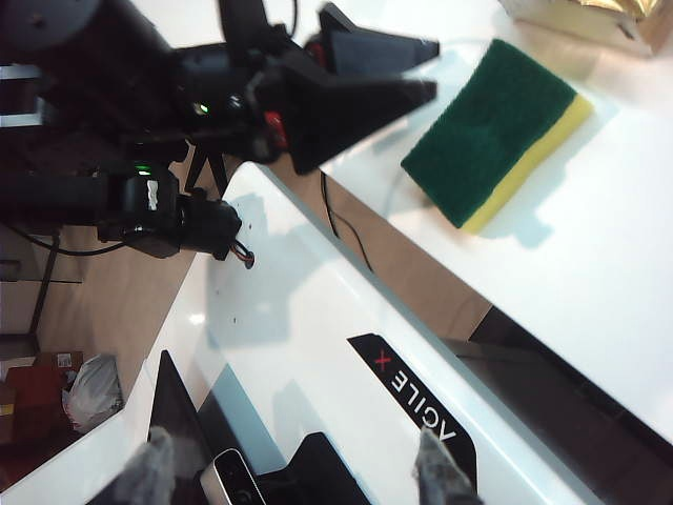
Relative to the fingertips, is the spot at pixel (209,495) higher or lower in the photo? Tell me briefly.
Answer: In the photo, the spot at pixel (209,495) appears lower than the fingertips.
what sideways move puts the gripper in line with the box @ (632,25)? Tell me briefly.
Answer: 5.7in right.
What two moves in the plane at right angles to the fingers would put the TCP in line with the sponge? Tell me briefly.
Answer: Roughly 4.2in right and 0.1in up.
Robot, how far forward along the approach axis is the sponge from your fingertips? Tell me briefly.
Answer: Still 8.9in.
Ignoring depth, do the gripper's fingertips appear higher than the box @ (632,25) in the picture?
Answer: No.
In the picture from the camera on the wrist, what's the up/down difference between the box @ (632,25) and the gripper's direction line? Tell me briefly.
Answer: Move 2.1in up.
